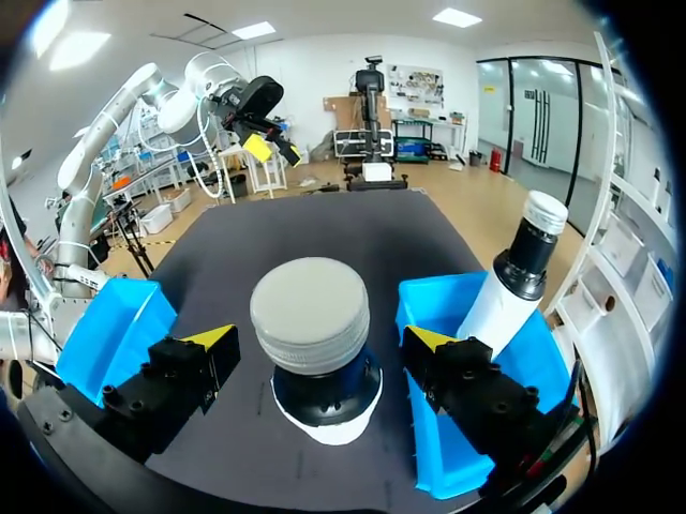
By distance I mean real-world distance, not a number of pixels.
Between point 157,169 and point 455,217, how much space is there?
367.6cm

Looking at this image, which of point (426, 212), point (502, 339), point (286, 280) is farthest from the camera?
point (426, 212)

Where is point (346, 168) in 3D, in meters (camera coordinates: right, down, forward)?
(0.210, -1.058, 2.785)

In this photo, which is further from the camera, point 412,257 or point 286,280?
point 412,257

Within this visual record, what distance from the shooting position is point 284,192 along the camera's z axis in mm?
2742

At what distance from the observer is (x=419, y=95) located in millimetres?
3215

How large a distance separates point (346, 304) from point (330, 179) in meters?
3.060

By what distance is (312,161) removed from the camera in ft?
12.559

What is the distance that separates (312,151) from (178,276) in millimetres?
3838

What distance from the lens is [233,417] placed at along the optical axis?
18.4cm

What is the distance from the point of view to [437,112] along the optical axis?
3.372 m

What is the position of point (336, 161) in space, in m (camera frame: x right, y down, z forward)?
(0.098, -1.565, 3.747)

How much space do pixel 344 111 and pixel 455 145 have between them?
2278mm

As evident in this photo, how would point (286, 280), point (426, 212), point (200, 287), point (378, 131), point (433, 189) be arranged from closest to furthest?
point (286, 280), point (200, 287), point (426, 212), point (378, 131), point (433, 189)

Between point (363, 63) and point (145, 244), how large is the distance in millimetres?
4315

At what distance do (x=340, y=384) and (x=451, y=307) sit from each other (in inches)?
9.59

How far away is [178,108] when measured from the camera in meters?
0.326

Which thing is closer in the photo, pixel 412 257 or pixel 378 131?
pixel 412 257

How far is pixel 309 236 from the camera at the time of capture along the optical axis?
0.468 m

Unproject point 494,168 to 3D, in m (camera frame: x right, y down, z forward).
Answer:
(2.935, -1.471, 3.076)

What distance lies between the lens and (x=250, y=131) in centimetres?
27.5

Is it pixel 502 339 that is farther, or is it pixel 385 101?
pixel 385 101

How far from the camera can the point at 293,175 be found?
3283 millimetres
